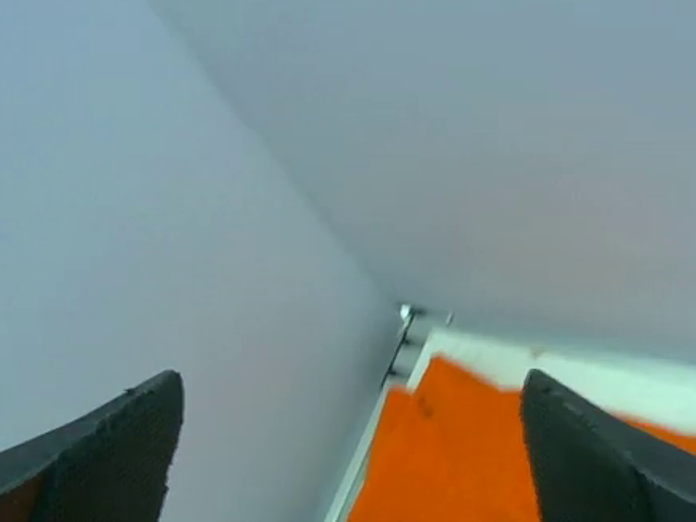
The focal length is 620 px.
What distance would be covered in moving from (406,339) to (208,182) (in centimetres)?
20.9

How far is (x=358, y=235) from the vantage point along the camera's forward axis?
472 millimetres

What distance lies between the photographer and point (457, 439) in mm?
425

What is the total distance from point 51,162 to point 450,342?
0.30 m

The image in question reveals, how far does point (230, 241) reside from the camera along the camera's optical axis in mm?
420

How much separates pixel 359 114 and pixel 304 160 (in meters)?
0.08

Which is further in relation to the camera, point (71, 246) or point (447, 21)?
point (71, 246)

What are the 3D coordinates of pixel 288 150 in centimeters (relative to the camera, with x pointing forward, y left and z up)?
(41.6, 3.9, 7.1)

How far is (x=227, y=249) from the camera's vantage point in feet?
1.37

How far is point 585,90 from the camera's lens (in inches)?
10.20

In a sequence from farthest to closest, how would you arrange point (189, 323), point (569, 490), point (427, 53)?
point (189, 323)
point (427, 53)
point (569, 490)

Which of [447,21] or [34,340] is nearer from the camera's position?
[447,21]

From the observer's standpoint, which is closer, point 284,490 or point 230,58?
point 230,58

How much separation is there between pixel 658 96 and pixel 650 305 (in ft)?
0.53

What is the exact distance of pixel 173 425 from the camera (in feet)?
0.46

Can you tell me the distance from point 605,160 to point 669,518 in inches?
9.45

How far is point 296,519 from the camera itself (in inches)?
19.17

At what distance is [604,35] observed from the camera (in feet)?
0.77

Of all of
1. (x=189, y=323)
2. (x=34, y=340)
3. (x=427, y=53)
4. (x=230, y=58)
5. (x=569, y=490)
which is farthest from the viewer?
(x=189, y=323)

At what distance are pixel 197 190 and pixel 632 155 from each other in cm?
25.1

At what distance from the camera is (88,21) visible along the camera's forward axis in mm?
334

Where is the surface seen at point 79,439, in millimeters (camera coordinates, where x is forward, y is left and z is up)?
(102, 44, -29)

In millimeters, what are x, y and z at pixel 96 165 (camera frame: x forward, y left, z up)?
(343, 134, 50)
